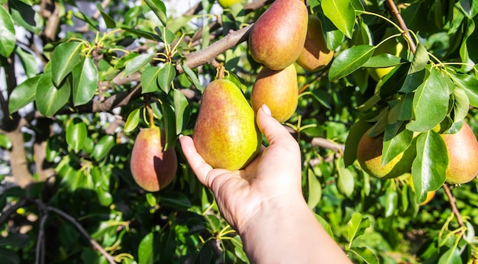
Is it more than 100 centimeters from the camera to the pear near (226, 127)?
No
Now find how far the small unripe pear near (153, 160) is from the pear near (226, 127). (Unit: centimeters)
16.2 centimeters
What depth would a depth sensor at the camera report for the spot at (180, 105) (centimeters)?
59.5 centimeters
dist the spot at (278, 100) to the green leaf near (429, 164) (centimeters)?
17.2 centimeters
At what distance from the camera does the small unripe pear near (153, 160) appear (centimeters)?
67.0 centimeters
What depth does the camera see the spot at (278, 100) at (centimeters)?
59.8 centimeters
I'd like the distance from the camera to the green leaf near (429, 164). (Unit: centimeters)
51.9 centimeters
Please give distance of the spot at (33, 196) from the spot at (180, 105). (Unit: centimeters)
37.1 centimeters
